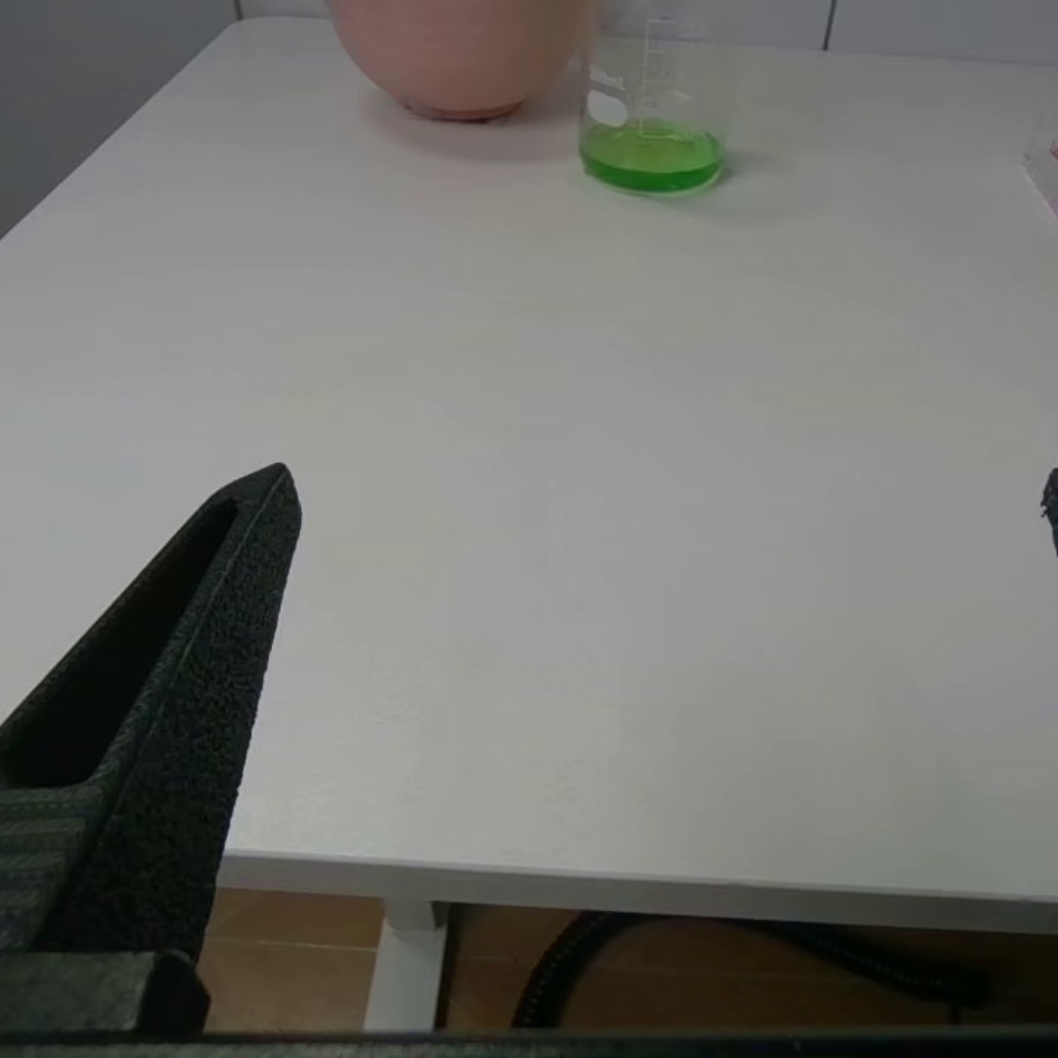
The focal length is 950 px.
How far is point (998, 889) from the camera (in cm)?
21.9
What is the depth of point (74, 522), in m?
0.291
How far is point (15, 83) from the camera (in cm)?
69.8
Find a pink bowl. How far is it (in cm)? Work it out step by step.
Pixel: (466, 56)
Edges: (353, 60), (567, 60)
Span in the image = 567 - 353 = 214 px
True span: about 11.3 cm
Distance from the camera = focal length * true span / span in the image = 950 * 11.3 / 214 = 50.2 cm
